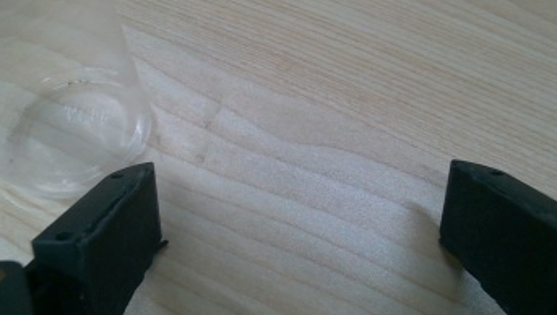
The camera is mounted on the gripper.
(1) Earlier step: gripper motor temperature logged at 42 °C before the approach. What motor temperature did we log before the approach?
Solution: 42 °C
(2) What's the z-distance of pixel <30, 158> from the camera in cm? Digits only.
Solution: 11.1
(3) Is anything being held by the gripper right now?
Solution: No, there's nothing between the fingers.
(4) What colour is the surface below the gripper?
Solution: It's a light beige wood-grain colour.
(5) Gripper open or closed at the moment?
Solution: It's open, with a wide gap between the fingers.
(6) How much distance separates the camera from the cup at <75, 133> in cm? Digits only.
Solution: 11.6
